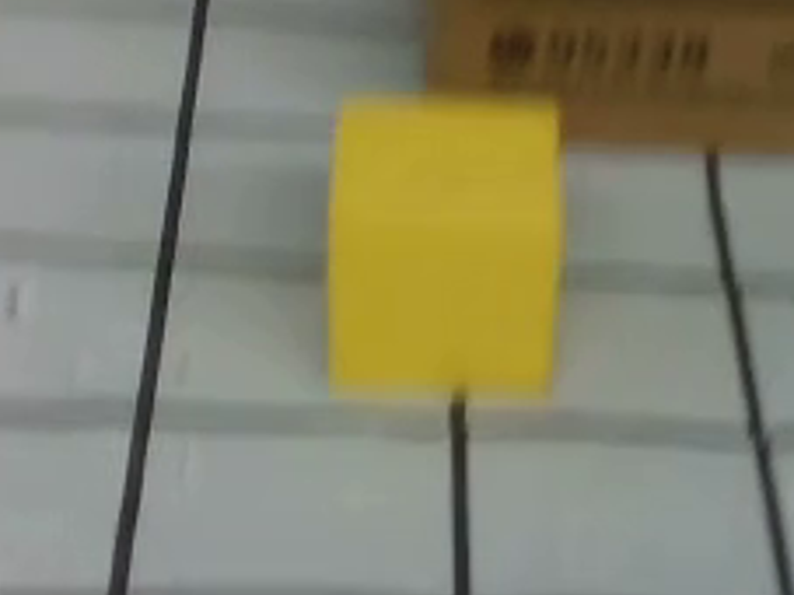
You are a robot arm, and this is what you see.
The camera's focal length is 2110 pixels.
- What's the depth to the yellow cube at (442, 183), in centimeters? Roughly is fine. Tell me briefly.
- 35 centimeters from the camera.
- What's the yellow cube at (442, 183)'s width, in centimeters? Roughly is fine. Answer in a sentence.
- I'd put it at 4 centimeters.
